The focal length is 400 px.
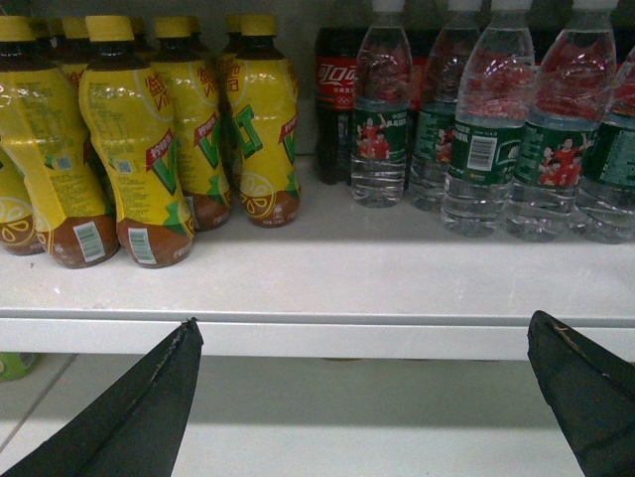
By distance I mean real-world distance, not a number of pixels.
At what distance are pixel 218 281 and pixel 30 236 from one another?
19.3 centimetres

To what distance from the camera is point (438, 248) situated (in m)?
0.403

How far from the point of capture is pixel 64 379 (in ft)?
1.889

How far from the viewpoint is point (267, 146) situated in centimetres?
38.8

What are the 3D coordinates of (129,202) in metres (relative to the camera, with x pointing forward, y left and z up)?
(0.332, 0.164, 0.039)

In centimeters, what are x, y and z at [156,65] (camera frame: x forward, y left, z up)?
(34.2, 14.7, 15.9)

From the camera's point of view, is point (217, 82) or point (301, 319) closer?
point (301, 319)

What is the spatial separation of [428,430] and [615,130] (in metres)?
0.400

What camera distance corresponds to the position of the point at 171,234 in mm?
354

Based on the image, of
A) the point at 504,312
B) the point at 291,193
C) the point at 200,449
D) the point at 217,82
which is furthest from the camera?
the point at 200,449

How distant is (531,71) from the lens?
1.137ft

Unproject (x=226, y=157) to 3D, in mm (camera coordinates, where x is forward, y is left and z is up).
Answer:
(431, 107, 99)

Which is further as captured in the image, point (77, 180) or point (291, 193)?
point (291, 193)

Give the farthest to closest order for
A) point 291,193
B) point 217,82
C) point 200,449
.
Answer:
1. point 200,449
2. point 291,193
3. point 217,82

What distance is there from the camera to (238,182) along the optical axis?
0.439 metres

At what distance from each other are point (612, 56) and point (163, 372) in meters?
0.415

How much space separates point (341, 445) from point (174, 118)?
42.0cm

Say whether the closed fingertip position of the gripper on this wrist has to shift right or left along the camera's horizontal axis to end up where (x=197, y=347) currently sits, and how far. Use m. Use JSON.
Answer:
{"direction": "left", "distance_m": 0.041}

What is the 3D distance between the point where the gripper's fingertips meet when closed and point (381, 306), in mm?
231

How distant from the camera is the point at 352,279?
0.359 m

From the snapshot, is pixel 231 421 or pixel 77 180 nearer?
pixel 77 180

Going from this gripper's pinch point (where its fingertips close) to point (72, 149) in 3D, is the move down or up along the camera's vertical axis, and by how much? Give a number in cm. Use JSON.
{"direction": "up", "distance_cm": 10.4}

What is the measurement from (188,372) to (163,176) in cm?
27.9

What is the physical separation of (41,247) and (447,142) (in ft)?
1.406

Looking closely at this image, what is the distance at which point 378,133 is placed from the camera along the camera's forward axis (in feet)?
1.421

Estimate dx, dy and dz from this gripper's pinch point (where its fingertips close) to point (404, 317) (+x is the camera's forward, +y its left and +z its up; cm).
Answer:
(21.7, -5.4, -3.2)

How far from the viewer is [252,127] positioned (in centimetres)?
37.5
